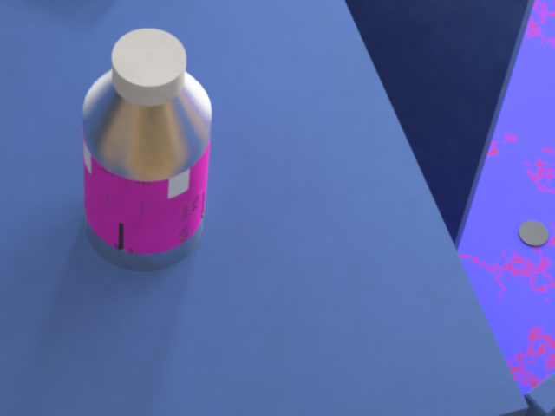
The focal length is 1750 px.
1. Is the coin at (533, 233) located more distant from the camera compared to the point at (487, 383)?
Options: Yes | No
Yes
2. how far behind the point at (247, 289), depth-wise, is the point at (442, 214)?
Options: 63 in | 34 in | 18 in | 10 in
18 in
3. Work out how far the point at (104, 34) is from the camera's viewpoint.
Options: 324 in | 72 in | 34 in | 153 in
34 in
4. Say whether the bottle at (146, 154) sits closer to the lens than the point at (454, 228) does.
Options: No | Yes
Yes
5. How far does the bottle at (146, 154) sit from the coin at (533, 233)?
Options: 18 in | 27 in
27 in
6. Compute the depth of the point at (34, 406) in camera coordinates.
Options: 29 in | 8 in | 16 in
29 in
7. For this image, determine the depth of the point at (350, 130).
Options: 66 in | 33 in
33 in
